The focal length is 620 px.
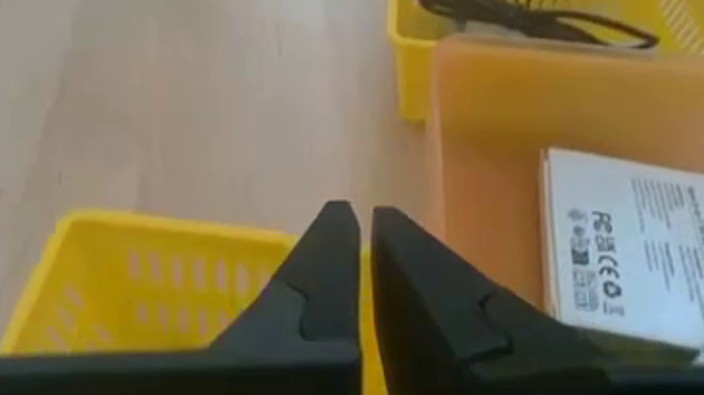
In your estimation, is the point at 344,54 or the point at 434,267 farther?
the point at 344,54

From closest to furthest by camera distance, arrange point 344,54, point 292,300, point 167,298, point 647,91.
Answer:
point 292,300, point 167,298, point 647,91, point 344,54

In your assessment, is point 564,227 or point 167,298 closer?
point 167,298

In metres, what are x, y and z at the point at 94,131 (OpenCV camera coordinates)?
(-0.120, -0.031, 0.282)

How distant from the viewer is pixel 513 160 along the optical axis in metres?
0.292

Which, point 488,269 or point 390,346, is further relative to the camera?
point 488,269

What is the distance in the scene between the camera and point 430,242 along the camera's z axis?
0.090 metres

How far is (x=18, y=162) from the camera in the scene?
268 millimetres

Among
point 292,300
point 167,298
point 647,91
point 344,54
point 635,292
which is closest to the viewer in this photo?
point 292,300

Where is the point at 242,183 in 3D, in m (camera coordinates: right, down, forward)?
(-0.048, -0.007, 0.272)

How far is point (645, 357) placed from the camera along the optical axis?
0.228 m

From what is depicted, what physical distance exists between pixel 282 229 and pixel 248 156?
4.4 cm

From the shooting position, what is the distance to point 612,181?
27.0 centimetres

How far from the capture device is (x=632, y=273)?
243 mm

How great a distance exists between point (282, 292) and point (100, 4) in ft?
1.071

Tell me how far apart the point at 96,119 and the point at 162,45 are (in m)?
0.062

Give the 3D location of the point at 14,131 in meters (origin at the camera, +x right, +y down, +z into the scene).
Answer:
(-0.157, -0.031, 0.279)

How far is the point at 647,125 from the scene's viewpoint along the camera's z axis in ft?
0.907

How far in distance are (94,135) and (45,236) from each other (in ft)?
0.189

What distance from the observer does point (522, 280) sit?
253mm

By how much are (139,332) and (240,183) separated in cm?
8.2

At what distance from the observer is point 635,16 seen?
1.125 feet

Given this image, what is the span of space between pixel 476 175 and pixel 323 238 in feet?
0.674
